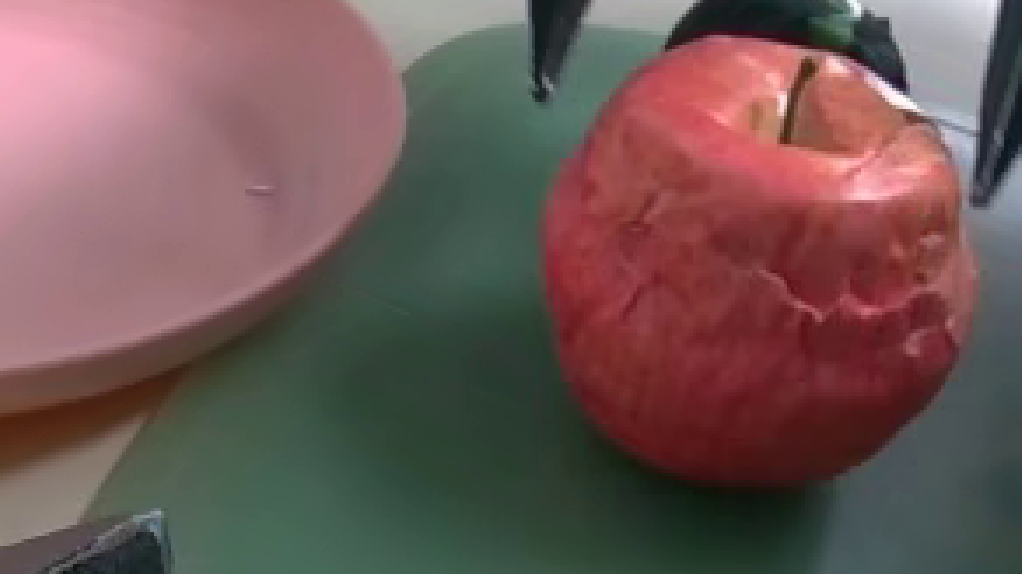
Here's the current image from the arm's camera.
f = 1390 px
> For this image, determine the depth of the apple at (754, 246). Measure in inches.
8.3 inches.
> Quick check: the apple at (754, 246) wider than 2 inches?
Yes.
